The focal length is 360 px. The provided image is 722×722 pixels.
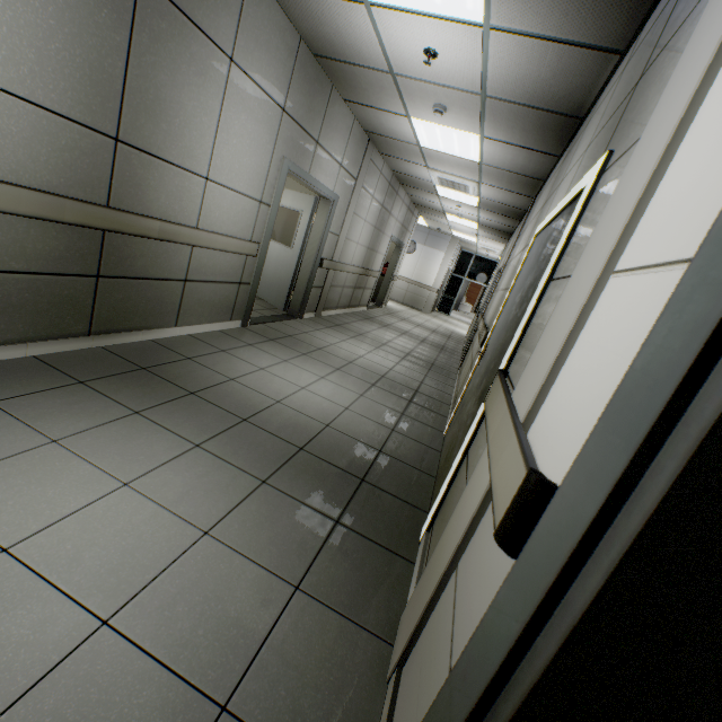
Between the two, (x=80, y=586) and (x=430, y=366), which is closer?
(x=80, y=586)

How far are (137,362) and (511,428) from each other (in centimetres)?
304

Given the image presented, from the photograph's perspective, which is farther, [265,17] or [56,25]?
[265,17]

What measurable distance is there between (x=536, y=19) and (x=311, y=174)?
322 centimetres

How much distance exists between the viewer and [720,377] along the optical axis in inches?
16.6

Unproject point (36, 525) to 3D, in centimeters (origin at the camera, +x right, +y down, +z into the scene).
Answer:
(-133, 67, 148)

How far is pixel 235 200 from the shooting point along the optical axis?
388 centimetres

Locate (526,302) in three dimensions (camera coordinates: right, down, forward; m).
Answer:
(0.95, -0.33, 2.08)

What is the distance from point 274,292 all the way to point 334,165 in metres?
2.40

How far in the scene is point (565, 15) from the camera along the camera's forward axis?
7.74 feet

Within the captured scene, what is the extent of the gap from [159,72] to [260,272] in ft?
7.69

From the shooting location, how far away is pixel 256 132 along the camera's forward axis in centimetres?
378

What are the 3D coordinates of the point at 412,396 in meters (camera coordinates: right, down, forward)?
(0.66, 0.45, 4.62)

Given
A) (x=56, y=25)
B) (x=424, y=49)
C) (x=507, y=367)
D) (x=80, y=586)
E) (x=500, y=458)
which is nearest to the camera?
(x=500, y=458)

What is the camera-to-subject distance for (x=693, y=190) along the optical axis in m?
0.69

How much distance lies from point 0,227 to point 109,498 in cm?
180

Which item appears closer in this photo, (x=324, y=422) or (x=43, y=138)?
(x=43, y=138)

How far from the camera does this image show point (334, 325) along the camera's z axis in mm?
7051

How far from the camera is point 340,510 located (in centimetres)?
217

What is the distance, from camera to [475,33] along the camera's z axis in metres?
2.82

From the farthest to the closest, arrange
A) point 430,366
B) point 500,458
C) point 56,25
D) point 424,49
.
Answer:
point 430,366 → point 424,49 → point 56,25 → point 500,458

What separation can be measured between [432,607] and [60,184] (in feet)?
10.5

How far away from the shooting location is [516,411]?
116 centimetres
